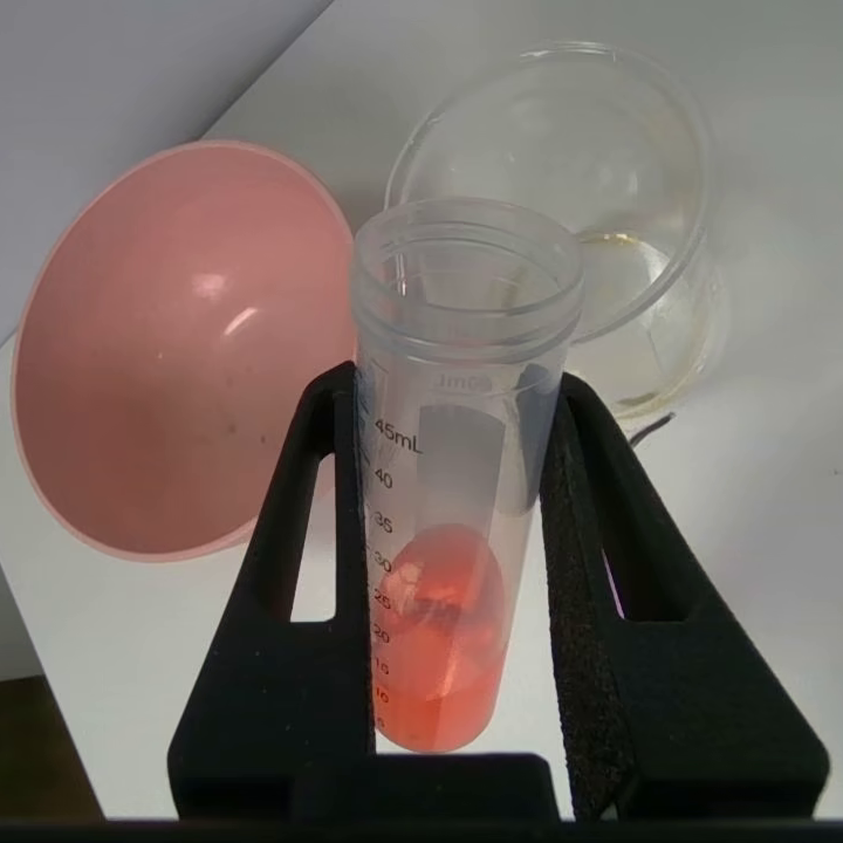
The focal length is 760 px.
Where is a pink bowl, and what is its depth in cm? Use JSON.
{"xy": [187, 320], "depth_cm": 32.5}
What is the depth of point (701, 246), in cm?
26.6
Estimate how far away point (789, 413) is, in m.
0.248
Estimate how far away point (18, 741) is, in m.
1.311
